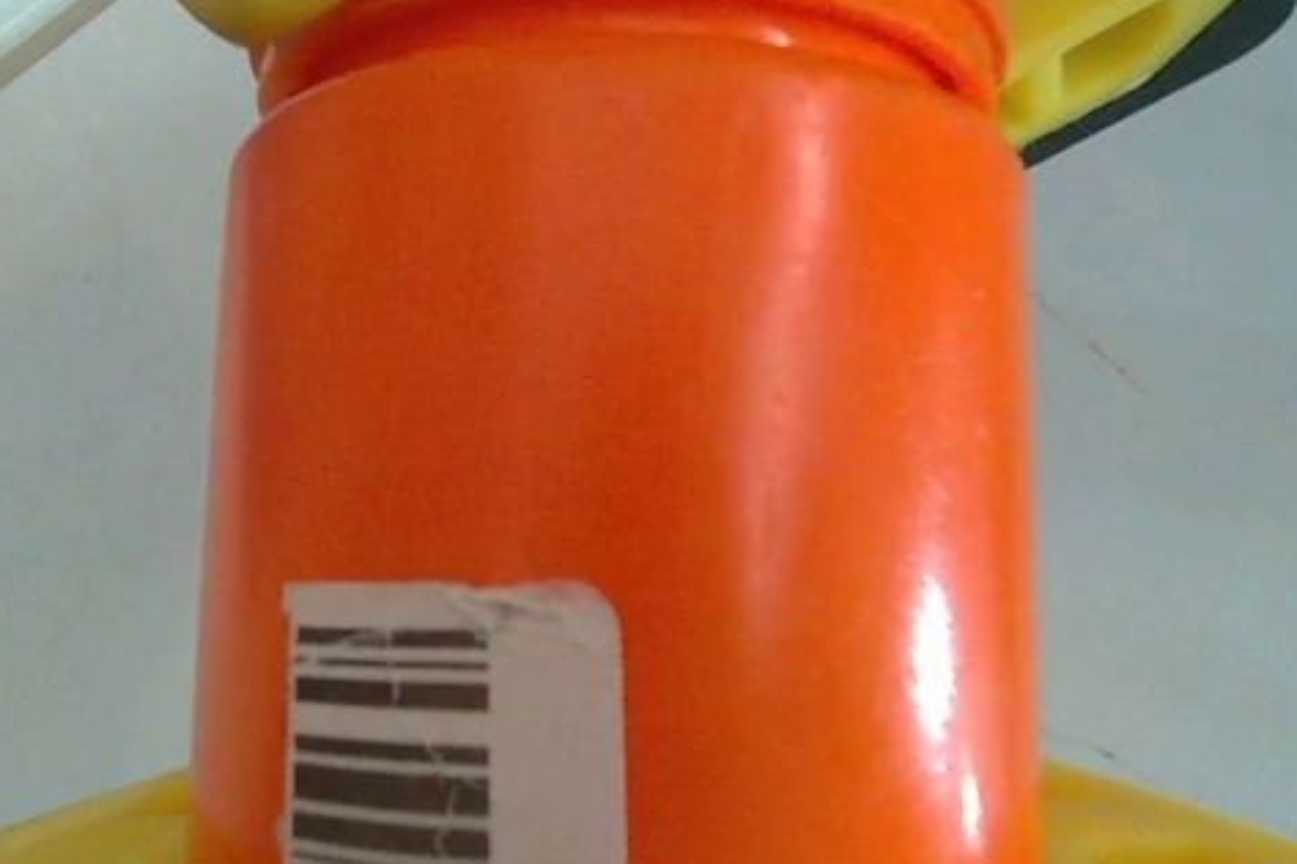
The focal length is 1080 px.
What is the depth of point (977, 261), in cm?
6.1
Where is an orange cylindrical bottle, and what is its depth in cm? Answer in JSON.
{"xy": [623, 272], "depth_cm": 5.4}
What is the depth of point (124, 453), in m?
0.366
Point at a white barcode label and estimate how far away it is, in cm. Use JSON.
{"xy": [459, 739], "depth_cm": 5.4}
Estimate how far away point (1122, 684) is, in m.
0.297
